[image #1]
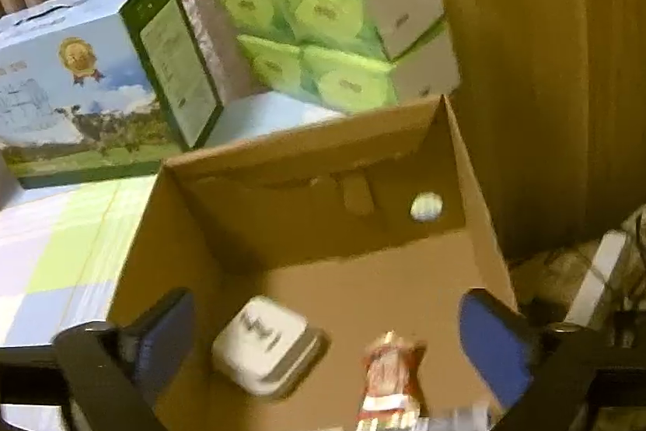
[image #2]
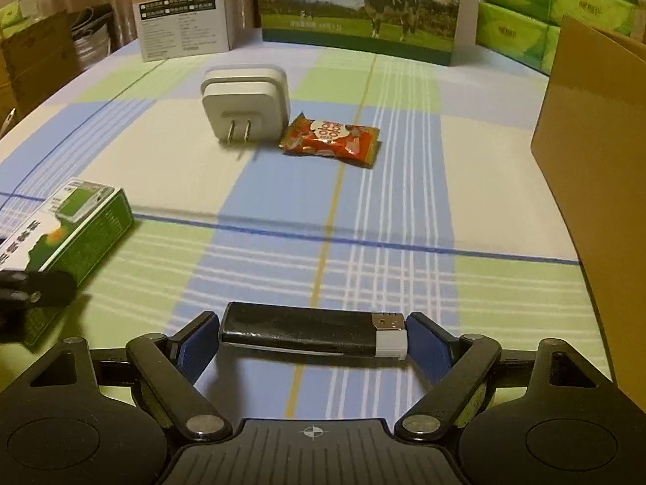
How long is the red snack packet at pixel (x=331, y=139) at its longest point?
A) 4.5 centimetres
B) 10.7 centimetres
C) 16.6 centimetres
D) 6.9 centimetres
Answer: D)
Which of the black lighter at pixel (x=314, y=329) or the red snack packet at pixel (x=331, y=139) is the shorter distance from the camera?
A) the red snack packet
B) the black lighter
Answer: B)
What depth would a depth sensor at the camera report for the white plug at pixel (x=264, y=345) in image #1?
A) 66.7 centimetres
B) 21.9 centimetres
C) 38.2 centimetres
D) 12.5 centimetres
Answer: C)
